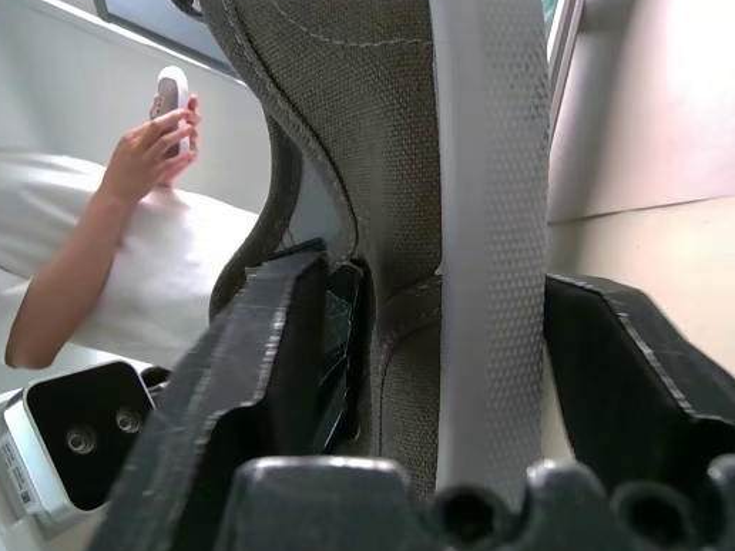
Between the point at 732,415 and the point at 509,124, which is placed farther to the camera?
the point at 509,124

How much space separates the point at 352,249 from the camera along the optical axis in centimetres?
11.6

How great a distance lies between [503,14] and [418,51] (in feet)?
0.049

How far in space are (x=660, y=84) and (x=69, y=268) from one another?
803 millimetres

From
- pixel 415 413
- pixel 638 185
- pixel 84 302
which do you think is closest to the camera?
pixel 415 413

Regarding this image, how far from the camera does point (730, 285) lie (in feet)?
0.822

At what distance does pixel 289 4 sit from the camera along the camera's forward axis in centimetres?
9.6

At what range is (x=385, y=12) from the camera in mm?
93

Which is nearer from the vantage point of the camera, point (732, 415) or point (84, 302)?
point (732, 415)

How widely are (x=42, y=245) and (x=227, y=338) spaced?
0.950 m

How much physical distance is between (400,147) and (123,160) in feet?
2.770

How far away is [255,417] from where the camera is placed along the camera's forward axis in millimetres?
64

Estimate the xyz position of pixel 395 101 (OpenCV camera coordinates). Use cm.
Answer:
(0.5, -3.0, 9.8)

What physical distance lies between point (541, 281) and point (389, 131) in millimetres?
37

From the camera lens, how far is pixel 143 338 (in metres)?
0.885

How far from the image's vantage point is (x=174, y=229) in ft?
2.987

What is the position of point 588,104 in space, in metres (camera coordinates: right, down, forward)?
(0.171, -0.132, 0.424)

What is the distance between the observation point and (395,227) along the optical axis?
10.7 cm

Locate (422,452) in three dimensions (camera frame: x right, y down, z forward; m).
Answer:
(0.011, 0.034, 0.112)

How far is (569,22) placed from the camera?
387 millimetres

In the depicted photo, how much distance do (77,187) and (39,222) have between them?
79mm

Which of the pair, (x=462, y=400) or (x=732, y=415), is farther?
(x=462, y=400)

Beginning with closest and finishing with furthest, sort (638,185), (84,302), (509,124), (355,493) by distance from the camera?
(355,493) < (509,124) < (638,185) < (84,302)
